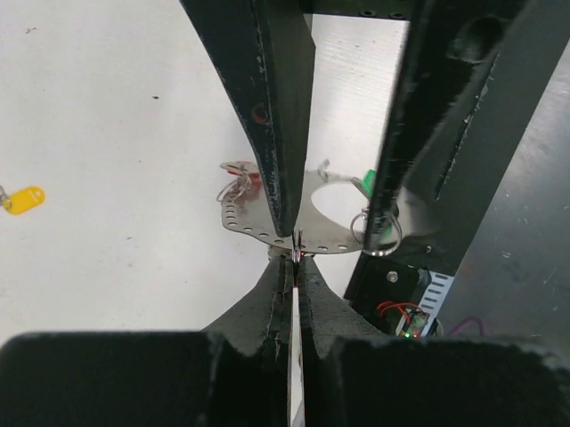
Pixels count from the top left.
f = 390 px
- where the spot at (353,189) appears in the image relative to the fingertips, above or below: above
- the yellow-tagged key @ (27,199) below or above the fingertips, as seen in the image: above
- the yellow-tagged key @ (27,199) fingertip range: 43 cm
